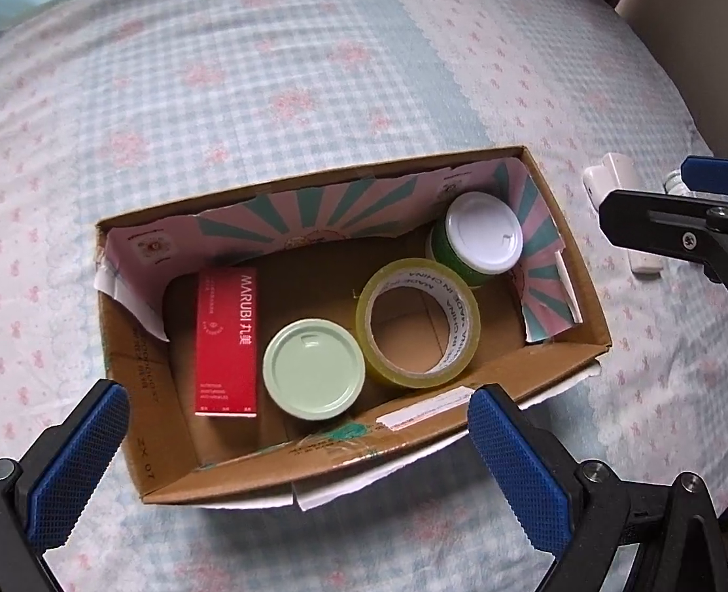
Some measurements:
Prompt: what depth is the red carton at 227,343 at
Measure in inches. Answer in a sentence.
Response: In camera coordinates, the red carton at 227,343 has a depth of 10.3 in.

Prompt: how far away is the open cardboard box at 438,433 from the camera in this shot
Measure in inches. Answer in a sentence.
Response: Relative to the camera, the open cardboard box at 438,433 sits at a depth of 8.5 in.

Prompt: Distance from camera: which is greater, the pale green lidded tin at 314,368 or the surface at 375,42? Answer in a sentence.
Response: Depth comparison of the pale green lidded tin at 314,368 and the surface at 375,42: the farther is the surface at 375,42.

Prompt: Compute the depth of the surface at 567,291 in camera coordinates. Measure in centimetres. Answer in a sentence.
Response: From where the picture was taken, the surface at 567,291 is about 28.2 cm away.

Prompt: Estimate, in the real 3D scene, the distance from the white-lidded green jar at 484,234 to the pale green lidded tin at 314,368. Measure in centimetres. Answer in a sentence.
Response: A string stretched from the white-lidded green jar at 484,234 to the pale green lidded tin at 314,368 would measure 16.8 cm.

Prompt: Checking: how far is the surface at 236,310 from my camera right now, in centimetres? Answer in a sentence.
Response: The z-distance from the camera to the surface at 236,310 is 26.8 cm.

